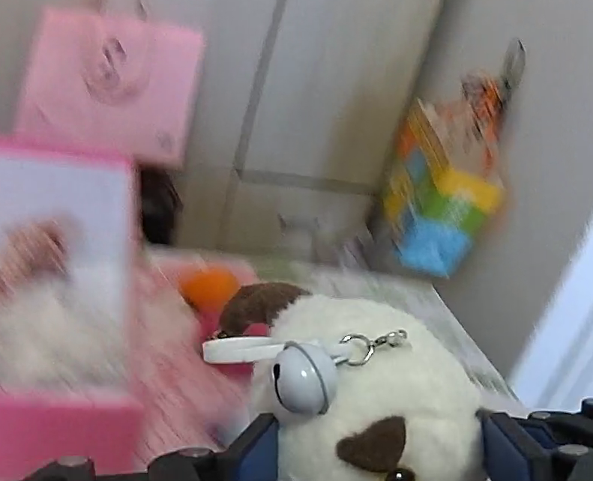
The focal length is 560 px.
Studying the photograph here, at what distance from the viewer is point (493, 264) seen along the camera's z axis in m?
0.877

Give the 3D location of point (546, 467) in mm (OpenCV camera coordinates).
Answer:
(50, 46, 99)

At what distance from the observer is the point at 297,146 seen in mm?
1225

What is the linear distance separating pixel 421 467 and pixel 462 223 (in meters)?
0.800

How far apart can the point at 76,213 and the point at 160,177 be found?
0.606 meters

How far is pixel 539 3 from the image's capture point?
0.855 m

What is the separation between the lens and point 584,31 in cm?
73.6

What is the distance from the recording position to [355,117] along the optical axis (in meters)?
1.229

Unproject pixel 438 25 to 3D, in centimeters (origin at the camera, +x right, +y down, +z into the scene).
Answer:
(31.0, -50.0, 119.0)

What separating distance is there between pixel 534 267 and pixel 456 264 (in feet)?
0.680

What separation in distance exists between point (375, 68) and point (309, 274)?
73.9cm

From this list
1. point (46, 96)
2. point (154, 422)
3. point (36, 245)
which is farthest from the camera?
point (46, 96)

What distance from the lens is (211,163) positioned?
1.184m

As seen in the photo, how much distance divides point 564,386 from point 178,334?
665mm

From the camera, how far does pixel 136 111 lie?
0.947 metres

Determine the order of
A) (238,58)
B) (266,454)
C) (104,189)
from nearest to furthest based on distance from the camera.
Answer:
(266,454) → (104,189) → (238,58)

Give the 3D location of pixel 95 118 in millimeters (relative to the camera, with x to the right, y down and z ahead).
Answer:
(-357, -218, 927)

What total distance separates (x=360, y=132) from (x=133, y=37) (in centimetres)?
55.5

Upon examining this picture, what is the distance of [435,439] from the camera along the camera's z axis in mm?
134

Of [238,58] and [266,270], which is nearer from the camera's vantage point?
[266,270]

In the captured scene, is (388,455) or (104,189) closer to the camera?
(388,455)

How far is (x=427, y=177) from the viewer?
911mm

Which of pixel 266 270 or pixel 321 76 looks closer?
pixel 266 270
